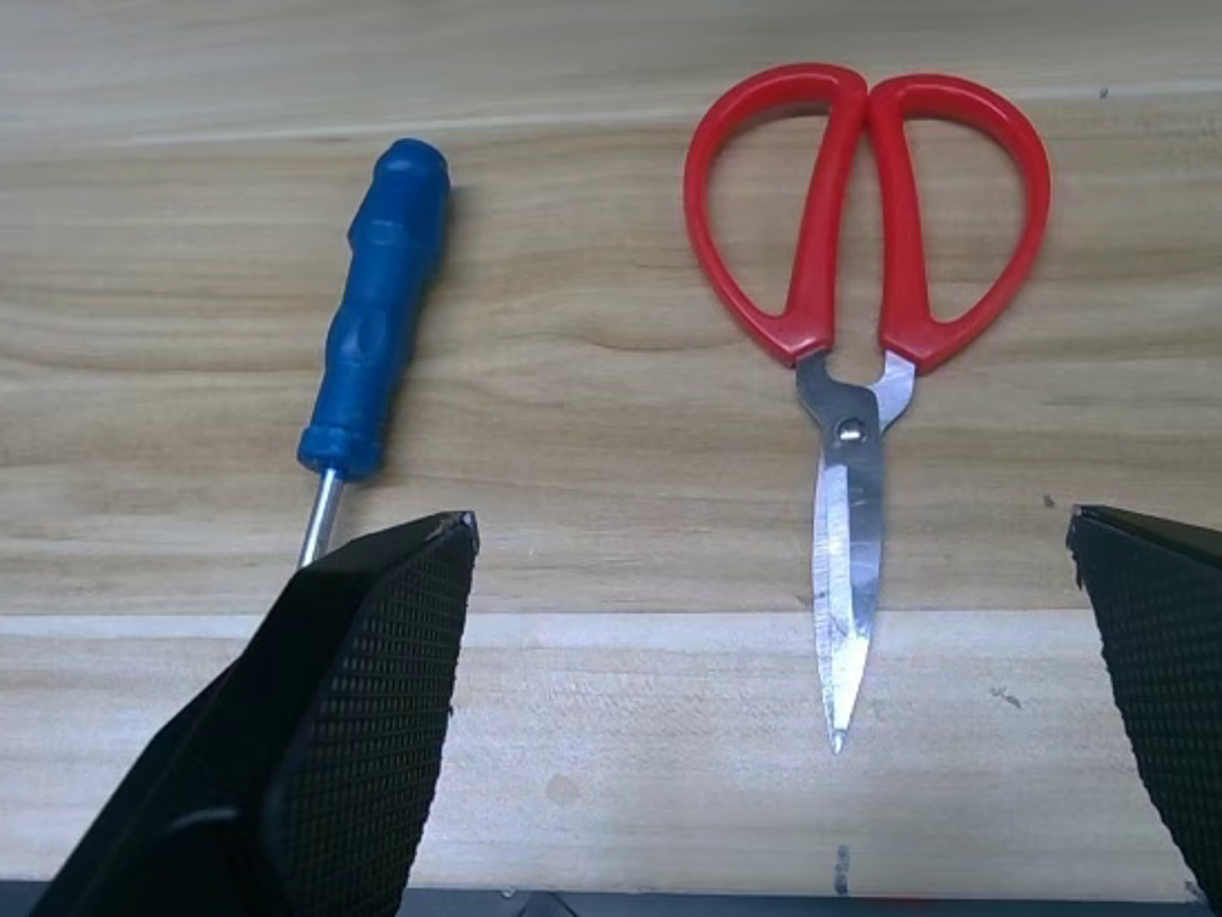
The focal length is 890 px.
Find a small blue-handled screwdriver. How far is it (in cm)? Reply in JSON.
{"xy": [398, 230], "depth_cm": 20.9}
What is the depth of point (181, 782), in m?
0.06
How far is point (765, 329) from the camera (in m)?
0.21
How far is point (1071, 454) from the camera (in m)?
0.20
